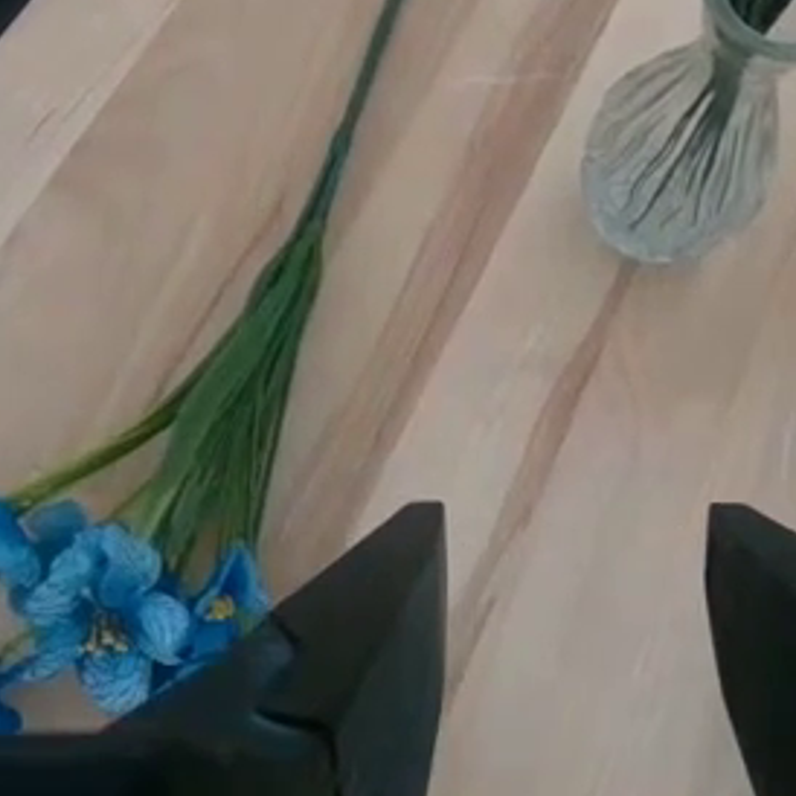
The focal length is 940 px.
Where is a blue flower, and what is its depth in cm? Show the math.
Location: (111, 623)
Edge pixels: (44, 582), (152, 661)
Apparent span = √((152 - 44)² + (661 - 582)²) = 134 px
Physical span ≈ 2.5 cm
Depth = focal length · physical span / apparent span = 940 · 2.5 / 134 = 17.5 cm
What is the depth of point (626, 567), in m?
0.29
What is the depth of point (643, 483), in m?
0.30
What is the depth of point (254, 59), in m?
0.33
